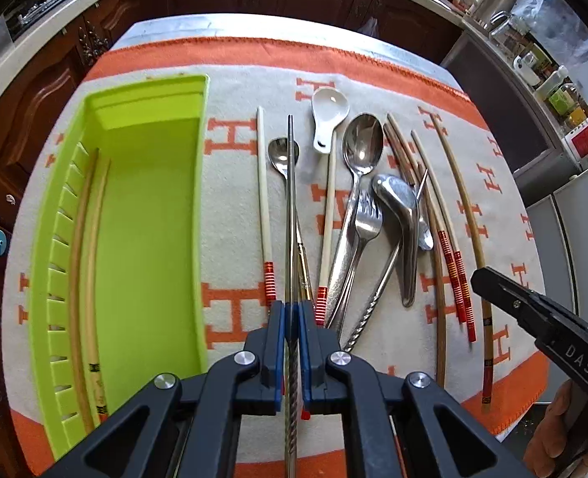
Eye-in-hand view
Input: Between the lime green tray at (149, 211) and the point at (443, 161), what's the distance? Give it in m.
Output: 0.311 meters.
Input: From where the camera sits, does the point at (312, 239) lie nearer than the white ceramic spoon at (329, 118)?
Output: Yes.
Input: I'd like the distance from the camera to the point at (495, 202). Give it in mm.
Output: 268 millimeters.
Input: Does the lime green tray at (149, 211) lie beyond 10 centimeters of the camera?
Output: Yes.
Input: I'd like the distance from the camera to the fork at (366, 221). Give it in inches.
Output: 7.2 inches.
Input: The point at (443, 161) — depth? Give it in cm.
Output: 26.2 centimeters.
